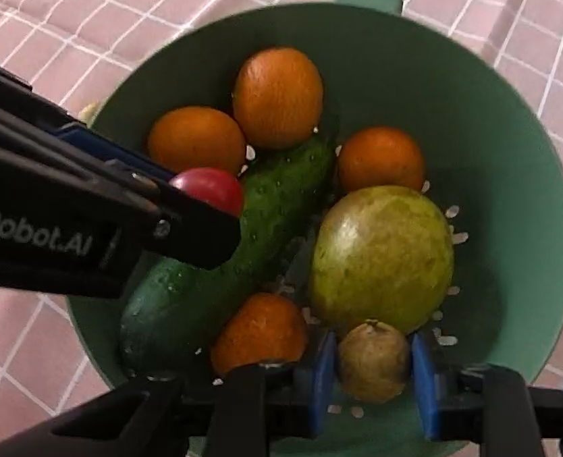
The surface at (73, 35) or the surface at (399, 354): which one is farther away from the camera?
surface at (73, 35)
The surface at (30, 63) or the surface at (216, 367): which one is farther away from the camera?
surface at (30, 63)
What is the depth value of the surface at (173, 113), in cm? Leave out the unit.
20.9
